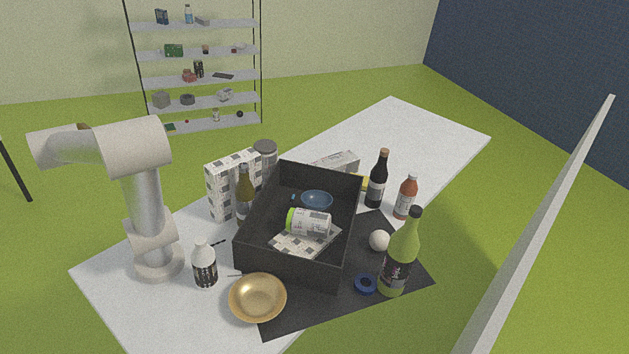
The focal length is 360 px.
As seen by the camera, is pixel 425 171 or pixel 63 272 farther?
pixel 63 272

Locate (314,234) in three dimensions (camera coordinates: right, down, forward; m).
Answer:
(-0.001, 0.173, 1.088)

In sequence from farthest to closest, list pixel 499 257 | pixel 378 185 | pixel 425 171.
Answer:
pixel 499 257 > pixel 425 171 > pixel 378 185

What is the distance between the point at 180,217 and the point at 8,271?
4.317 feet

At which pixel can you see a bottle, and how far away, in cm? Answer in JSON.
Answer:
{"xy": [243, 193], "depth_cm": 107.3}

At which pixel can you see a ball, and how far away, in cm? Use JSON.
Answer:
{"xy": [379, 240], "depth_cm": 109.1}

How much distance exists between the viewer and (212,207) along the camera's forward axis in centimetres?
115.1

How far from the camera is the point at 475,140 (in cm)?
171.6

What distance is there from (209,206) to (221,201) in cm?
7.4

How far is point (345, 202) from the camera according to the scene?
1.293 meters

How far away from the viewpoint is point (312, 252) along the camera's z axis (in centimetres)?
108.4

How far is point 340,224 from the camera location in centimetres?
120.7

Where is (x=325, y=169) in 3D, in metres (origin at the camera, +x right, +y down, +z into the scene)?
(0.037, -0.025, 1.246)

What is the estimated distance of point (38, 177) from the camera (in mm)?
2378

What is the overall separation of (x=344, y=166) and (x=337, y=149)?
207mm

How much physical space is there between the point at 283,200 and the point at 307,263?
0.376 meters

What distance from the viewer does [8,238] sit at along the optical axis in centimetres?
197.7

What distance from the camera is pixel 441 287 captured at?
1954 mm

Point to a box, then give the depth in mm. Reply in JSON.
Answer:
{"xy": [228, 180], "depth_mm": 1093}

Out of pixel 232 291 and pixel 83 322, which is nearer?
pixel 232 291
